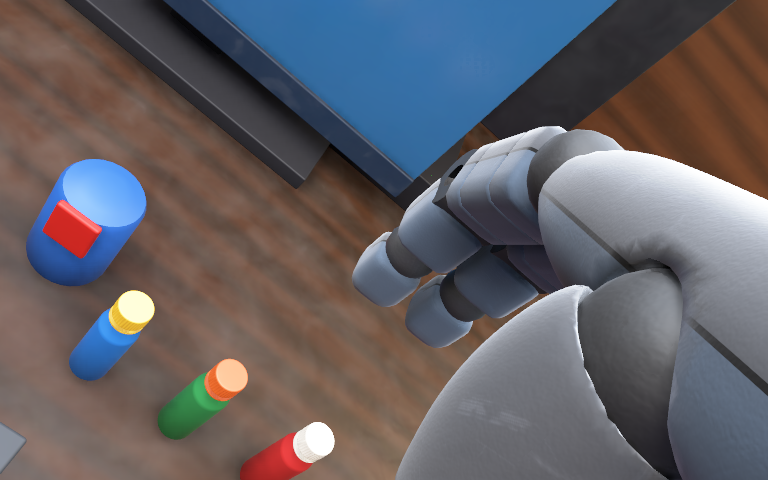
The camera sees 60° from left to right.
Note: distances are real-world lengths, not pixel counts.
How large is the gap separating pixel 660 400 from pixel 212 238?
0.53 meters

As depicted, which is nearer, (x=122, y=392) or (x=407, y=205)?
(x=122, y=392)

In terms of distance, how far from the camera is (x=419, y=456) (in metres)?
0.08

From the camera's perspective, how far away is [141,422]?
1.476ft

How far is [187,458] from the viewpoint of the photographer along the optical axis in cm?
45.7

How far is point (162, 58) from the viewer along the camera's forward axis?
61.6cm

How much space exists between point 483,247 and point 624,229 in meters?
0.09

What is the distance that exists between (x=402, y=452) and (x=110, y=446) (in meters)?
0.24

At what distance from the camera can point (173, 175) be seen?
0.58m

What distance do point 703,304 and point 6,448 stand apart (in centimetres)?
35.1

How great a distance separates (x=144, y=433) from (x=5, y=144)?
236 mm

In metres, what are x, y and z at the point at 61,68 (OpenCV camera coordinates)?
(-0.270, -0.143, 0.561)

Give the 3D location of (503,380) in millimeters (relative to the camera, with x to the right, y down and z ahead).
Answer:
(13, 16, 75)

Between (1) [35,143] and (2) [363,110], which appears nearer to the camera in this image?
(1) [35,143]

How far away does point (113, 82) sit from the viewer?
0.59m

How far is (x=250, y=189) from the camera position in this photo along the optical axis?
2.050ft

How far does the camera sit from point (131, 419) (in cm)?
44.7

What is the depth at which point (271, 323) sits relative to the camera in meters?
0.56

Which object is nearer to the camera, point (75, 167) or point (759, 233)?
point (759, 233)

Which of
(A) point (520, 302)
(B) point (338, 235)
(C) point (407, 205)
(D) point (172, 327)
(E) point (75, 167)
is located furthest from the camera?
(C) point (407, 205)

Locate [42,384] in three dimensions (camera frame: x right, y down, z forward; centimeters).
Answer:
(-21.5, 9.1, 42.4)

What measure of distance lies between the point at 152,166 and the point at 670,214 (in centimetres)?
54.4

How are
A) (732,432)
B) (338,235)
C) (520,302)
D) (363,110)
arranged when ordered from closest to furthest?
(732,432)
(520,302)
(363,110)
(338,235)
